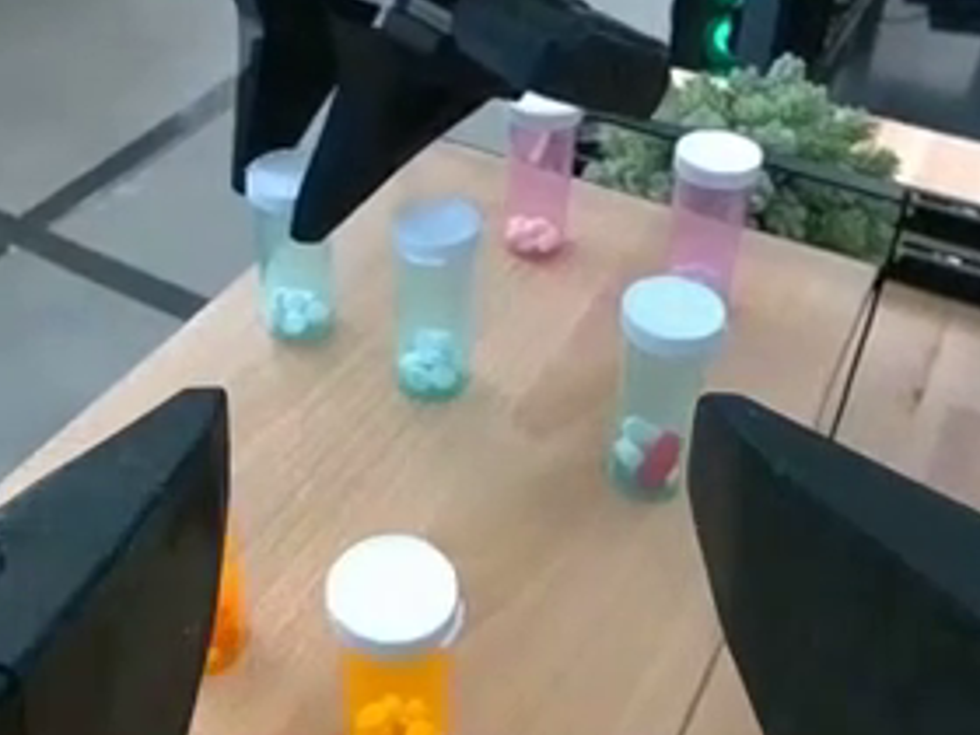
What width must the gripper clear to close on the white cap at 390,586 (inches)? Number only.
1.0
How far is the pink bottle at 537,187 from me, looking through this camera (inches)? Number only.
16.2
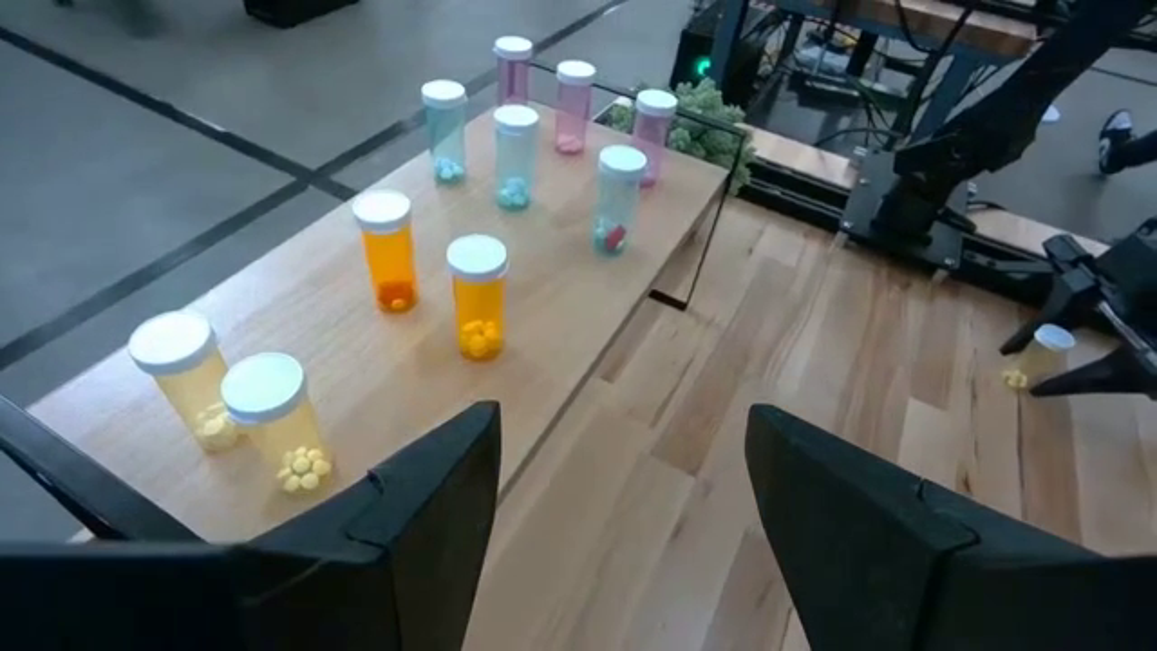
What width must the gripper clear to close on the yellow medicine bottle at 476,254 (inches)? Number only.
0.9
How far is the pink bottle at 575,71 from me, looking through this camera (inches)? Number only.
16.0
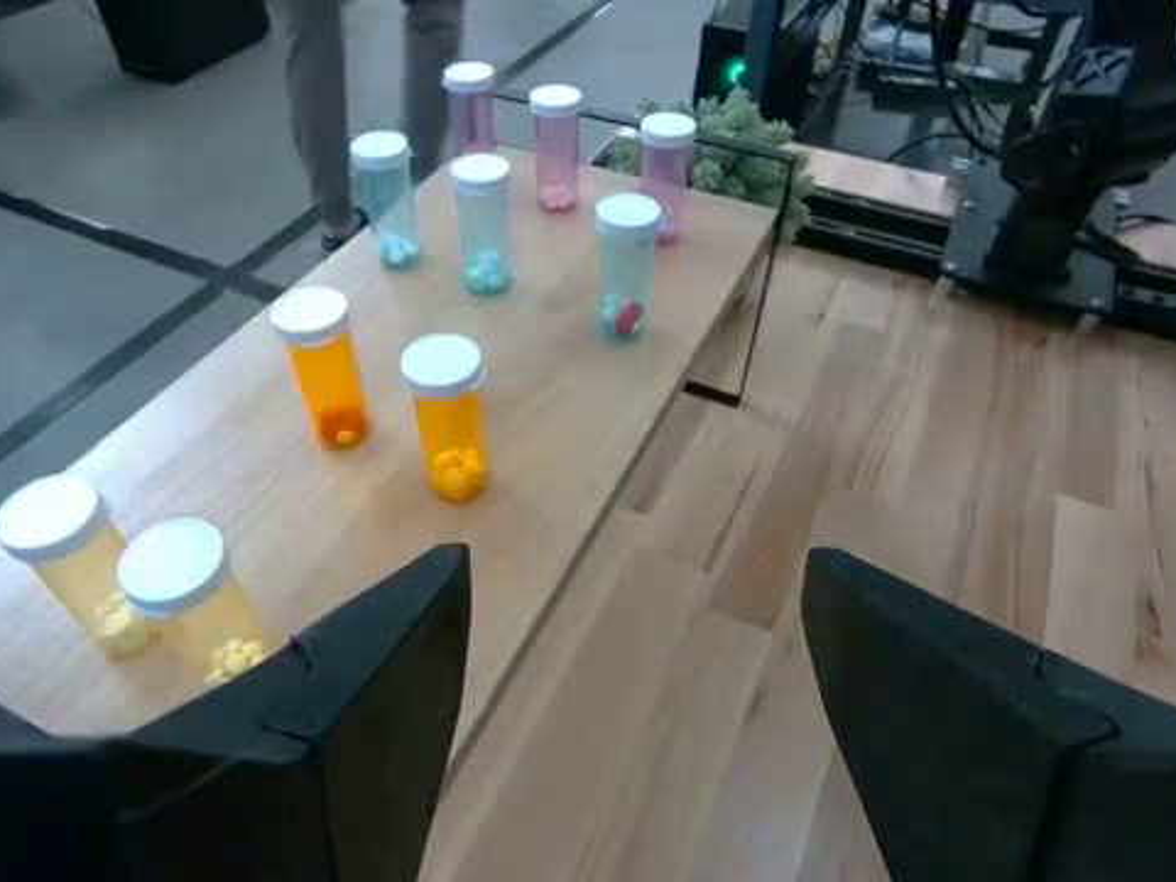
How far is the white cap at 442,356 from me, looking through this camera (inches)? Number only.
10.3
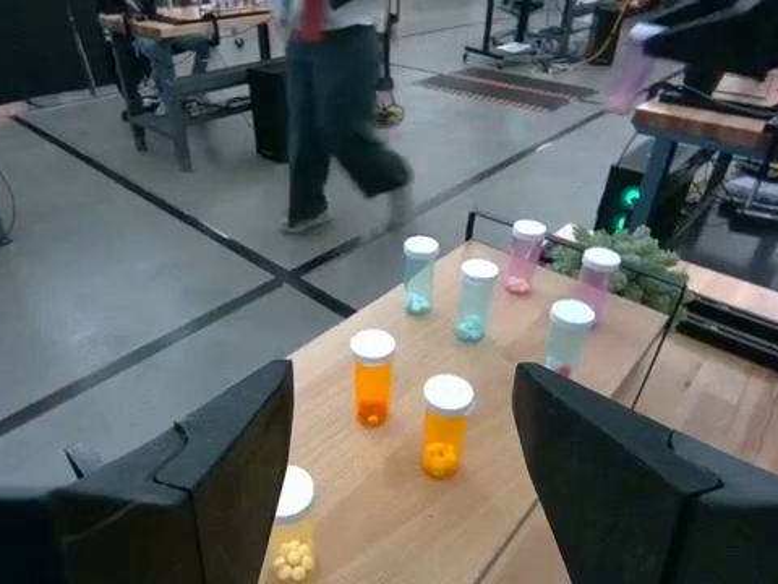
How far is the cap at 371,343 from me, looking through this camera (inches)? Number only.
12.3
